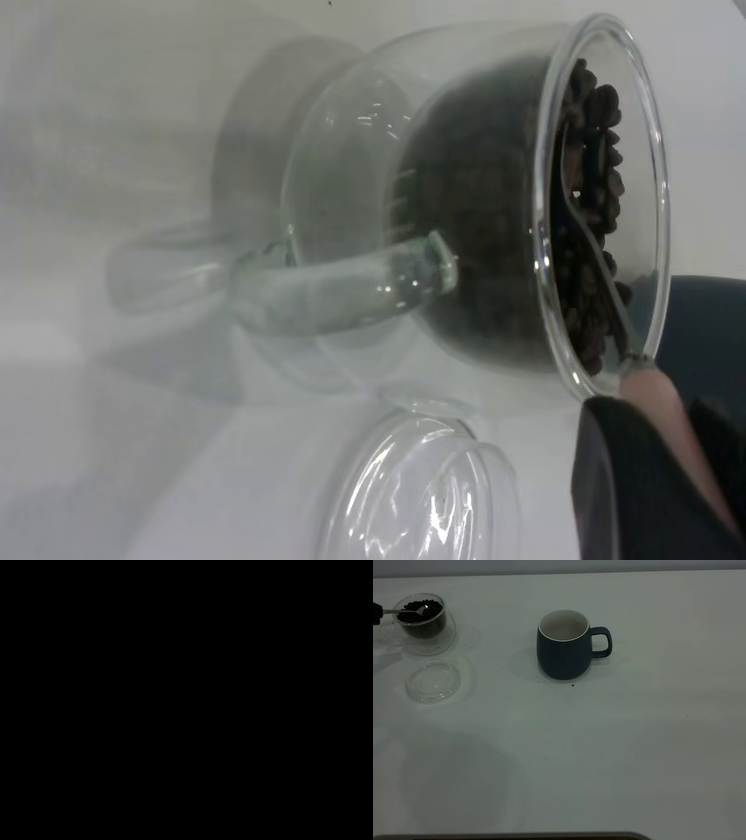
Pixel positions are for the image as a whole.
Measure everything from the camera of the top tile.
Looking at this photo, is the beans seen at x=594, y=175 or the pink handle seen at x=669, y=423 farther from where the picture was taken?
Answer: The beans
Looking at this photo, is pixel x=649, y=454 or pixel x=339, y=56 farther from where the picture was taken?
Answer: Pixel x=339, y=56
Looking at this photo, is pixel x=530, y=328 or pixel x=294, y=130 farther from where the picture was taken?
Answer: Pixel x=294, y=130
